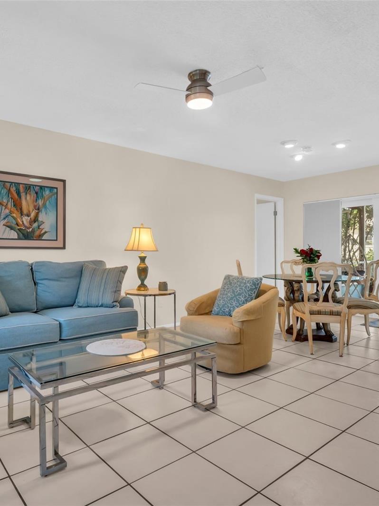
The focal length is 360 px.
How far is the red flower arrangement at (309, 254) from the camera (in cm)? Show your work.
Edges: (294, 253), (321, 253)
True span ~ 33.2 cm
Apparent span = 321 - 294 = 27 px
Distance from the camera = focal length * true span / apparent span = 360 * 33.2 / 27 = 442.7 cm
